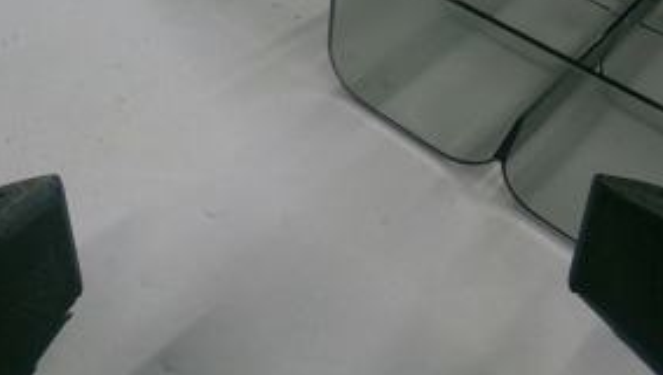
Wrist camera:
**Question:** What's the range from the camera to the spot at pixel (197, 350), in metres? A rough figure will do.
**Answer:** 0.11 m

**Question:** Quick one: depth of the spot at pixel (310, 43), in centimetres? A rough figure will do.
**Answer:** 18 cm

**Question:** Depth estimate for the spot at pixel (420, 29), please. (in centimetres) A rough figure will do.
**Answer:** 13 cm

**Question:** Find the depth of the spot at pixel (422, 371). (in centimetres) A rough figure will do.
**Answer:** 11 cm

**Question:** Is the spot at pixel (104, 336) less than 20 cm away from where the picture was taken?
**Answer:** yes

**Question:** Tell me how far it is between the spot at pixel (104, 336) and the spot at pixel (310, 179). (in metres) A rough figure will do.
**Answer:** 0.07 m

